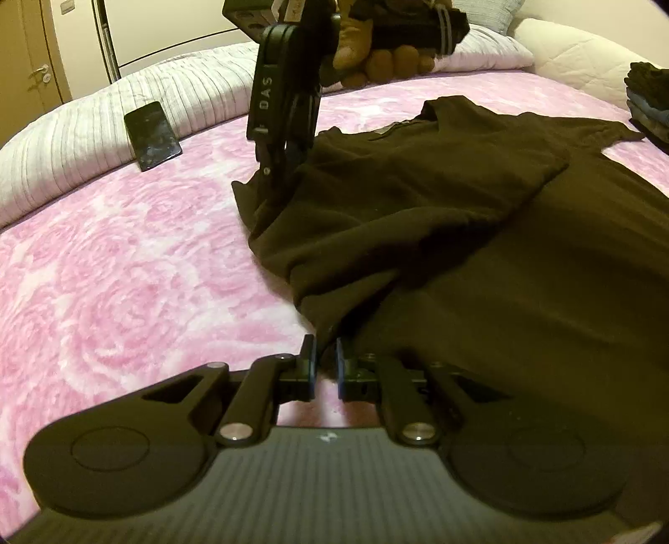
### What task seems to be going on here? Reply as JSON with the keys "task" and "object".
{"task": "folding or arranging clothing on a bed", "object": "dark brown garment"}

### How far does the camera sit from the pink rose bedspread seen at [125, 272]? I need it in inches. Tell me briefly.
Maybe 9.4 in.

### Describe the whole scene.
A dark garment is spread on a bed with a pink and white rose-patterned cover, and a black gripper is in the foreground with another black gripper device holding the cloth from above. A phone lies on the left near a rolled-up striped quilt, and a stack of dark folded cloth sits at the right edge. A door is visible in the background at the top left.

### Estimate the distance that separates the pink rose bedspread seen at [125, 272] and point [152, 39]. I need it in inches. Tell me briefly.
I get 66.9 in.

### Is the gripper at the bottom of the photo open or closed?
Slightly open

### Depth to point [152, 39], please. I need it in inches. Tell me briefly.
That's 43.6 in.

### Is it the case that point [421, 411] is closer to the camera than the black phone seen at [153, 136]? (Y/N)
Y

